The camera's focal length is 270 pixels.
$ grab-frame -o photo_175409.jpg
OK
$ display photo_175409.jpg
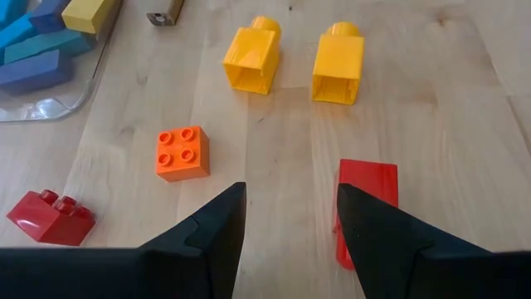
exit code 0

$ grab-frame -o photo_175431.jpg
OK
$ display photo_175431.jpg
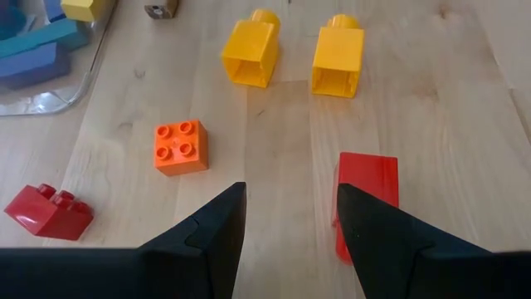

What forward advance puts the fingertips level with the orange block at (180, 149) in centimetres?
The orange block at (180, 149): 7.1 centimetres.
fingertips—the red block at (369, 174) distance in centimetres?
5.8 centimetres in a straight line.
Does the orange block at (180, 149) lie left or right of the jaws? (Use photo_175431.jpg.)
Left, I think.
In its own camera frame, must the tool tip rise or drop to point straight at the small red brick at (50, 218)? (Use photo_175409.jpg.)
Go down.
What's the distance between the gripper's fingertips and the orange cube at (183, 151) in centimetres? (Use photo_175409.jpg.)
Around 9.9 centimetres to the orange cube at (183, 151).
